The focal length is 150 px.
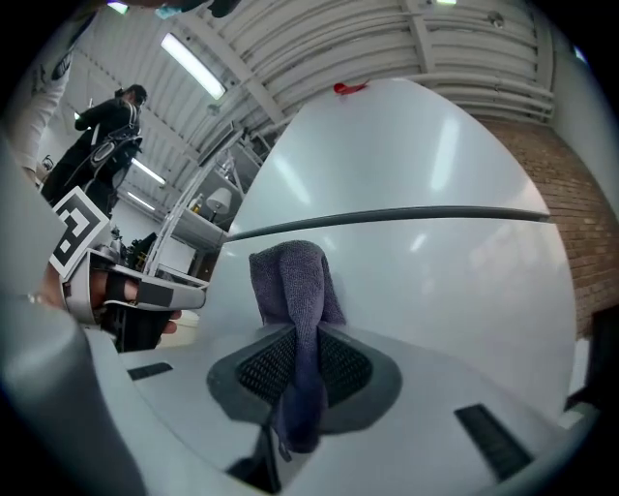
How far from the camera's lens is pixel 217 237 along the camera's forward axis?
1189 millimetres

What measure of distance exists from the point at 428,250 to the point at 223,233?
124.9cm

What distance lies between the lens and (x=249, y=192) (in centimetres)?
32.1

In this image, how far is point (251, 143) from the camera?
70.96 inches

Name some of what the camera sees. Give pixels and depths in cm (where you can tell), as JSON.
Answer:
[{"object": "person", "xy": [107, 121]}, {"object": "pale grey two-door mini fridge", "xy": [416, 292], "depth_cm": 9.9}, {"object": "blue-grey terry cloth", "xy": [291, 276], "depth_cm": 10.7}]

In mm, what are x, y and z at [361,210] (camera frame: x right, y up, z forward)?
(57, 43, 151)

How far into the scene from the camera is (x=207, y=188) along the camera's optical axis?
3.823 ft

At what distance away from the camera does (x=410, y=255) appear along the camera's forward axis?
11.1 centimetres

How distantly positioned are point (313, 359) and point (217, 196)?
1338 mm

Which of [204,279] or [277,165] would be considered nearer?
[277,165]

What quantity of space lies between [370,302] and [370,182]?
138 millimetres

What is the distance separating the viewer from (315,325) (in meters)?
0.096

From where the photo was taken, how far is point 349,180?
18.1cm

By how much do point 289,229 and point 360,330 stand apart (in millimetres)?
142

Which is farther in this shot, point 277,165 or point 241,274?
point 277,165

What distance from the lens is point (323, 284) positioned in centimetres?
10.8

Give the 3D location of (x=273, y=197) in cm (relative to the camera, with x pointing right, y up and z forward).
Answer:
(-6.3, 9.5, 25.1)

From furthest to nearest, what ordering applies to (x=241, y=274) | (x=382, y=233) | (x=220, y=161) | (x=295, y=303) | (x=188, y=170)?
1. (x=188, y=170)
2. (x=220, y=161)
3. (x=241, y=274)
4. (x=382, y=233)
5. (x=295, y=303)
